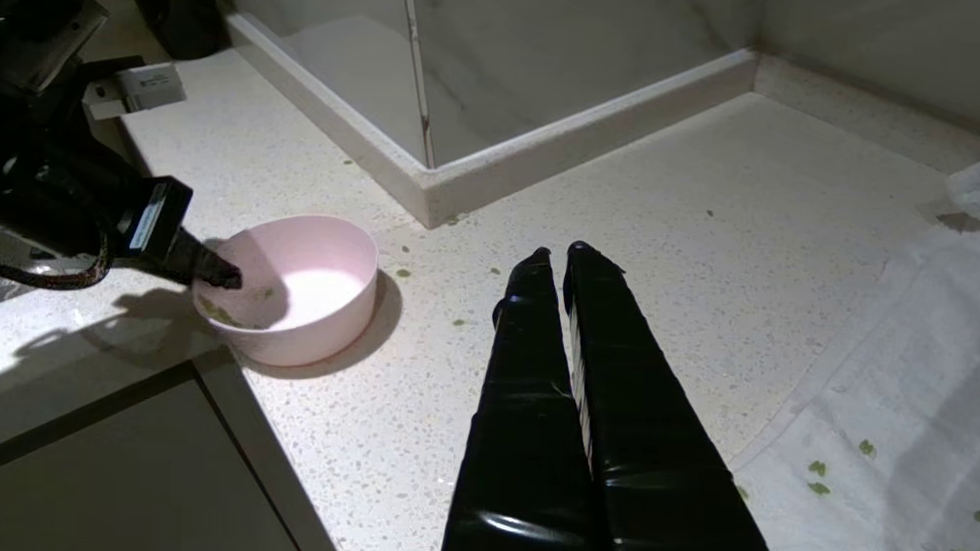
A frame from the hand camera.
<question>If this photo were rotated a quarter turn anticlockwise, which part would the pale pink bowl at 322,241 end up in, bottom or top?</question>
<answer>bottom</answer>
<question>Viewed in portrait after an anticlockwise quarter-turn, does the pale pink bowl at 322,241 lie toward the top or bottom?</question>
<answer>bottom</answer>
